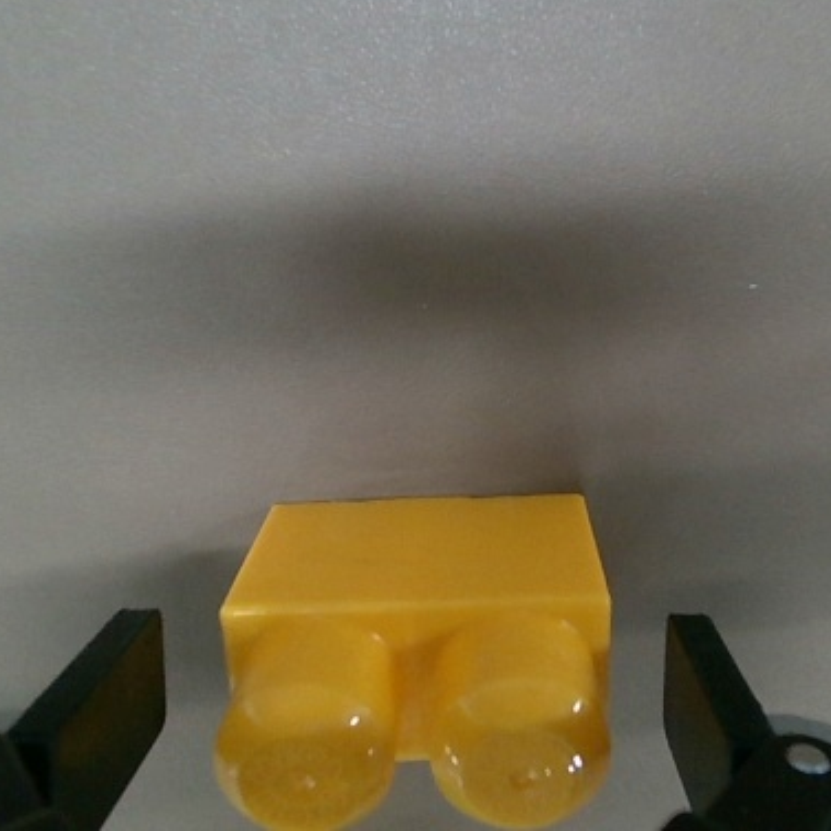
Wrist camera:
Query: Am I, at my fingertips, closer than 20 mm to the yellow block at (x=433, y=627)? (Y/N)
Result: N.
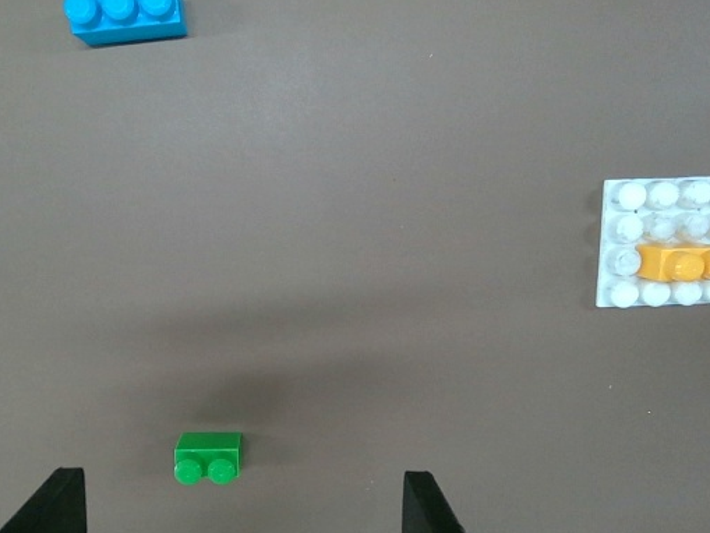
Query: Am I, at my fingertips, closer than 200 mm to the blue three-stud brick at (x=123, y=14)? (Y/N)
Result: N.
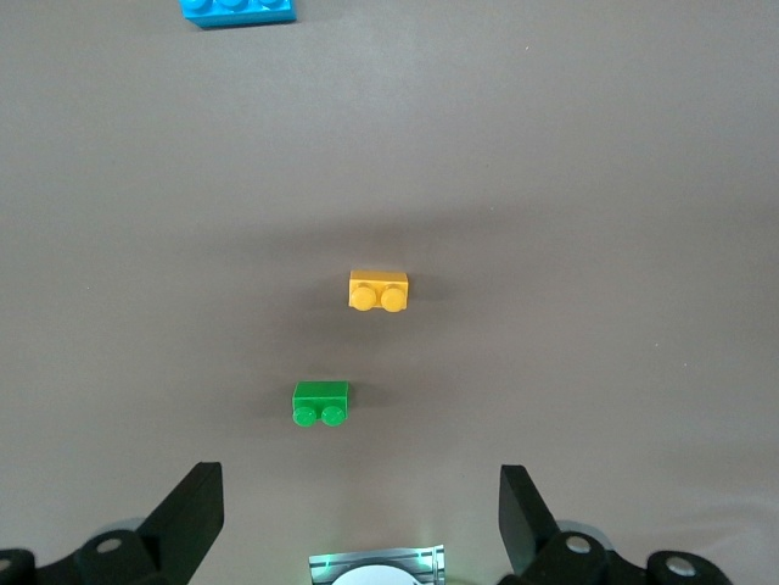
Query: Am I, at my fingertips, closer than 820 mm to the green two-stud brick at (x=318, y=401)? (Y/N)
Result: Y.
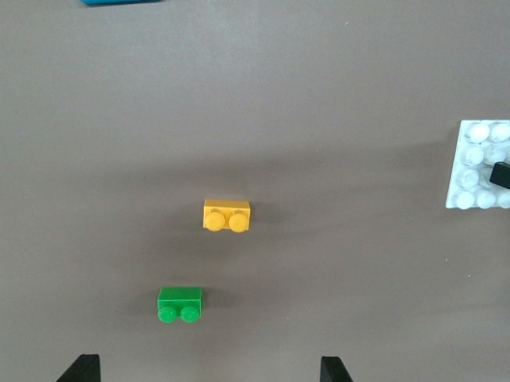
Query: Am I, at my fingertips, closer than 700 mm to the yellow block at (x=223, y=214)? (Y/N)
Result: Y.
